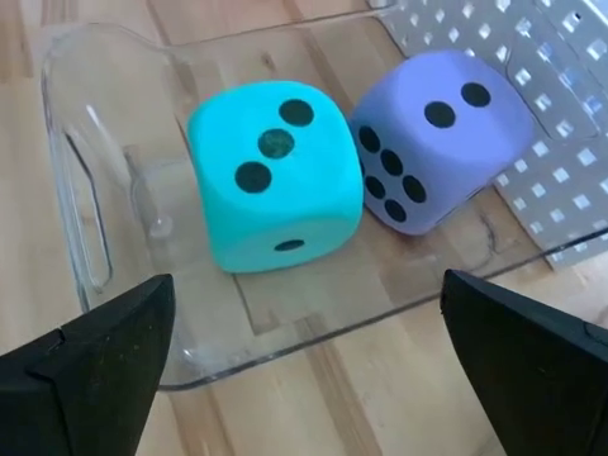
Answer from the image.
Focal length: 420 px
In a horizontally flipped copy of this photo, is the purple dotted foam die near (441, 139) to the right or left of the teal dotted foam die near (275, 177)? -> Left.
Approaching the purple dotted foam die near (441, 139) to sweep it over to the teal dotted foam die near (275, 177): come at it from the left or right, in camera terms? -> Right.
